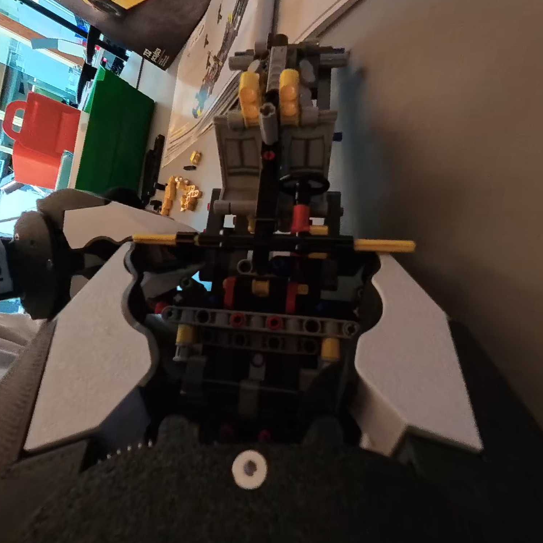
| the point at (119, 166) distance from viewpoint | 52.2 centimeters |
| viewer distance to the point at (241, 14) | 27.5 centimeters |
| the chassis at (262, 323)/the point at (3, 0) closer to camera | the chassis at (262, 323) |
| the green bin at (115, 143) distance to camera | 51.3 centimeters |
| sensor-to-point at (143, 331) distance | 8.1 centimeters |
